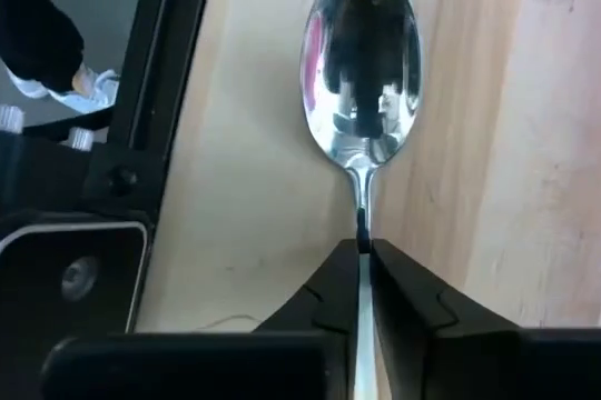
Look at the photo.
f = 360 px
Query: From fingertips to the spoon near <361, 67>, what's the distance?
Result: 55 millimetres
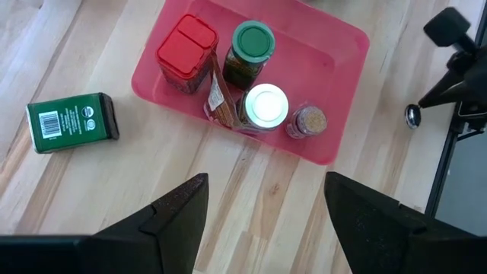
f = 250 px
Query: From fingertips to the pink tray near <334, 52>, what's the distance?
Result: 326 millimetres
